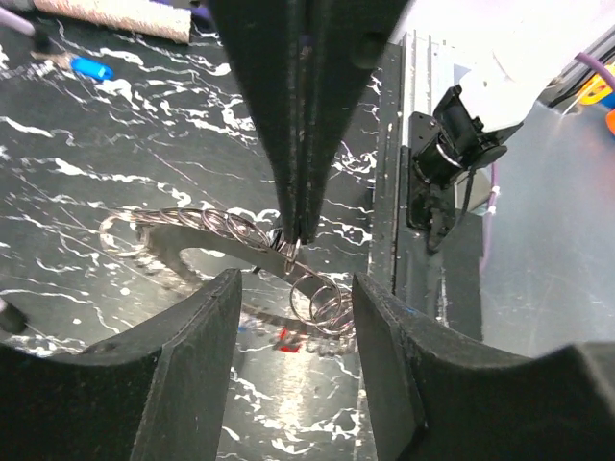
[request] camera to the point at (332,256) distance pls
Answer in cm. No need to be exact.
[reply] 45 cm
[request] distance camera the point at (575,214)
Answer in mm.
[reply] 589 mm
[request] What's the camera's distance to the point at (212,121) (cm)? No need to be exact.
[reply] 48 cm
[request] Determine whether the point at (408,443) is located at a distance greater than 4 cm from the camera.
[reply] yep
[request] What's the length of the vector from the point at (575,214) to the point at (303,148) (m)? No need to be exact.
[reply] 0.64 m
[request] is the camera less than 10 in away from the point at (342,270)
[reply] nope
